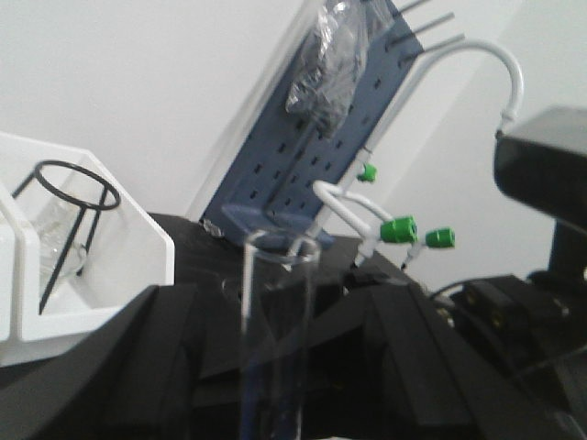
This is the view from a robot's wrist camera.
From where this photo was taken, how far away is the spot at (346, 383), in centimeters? 15.6 cm
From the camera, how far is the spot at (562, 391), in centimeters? 14.9 cm
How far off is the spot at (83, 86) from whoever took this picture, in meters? 0.573 m
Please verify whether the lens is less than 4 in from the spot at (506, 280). no
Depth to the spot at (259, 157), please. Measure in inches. 33.9 in
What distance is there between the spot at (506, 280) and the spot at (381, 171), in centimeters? 121.9 cm
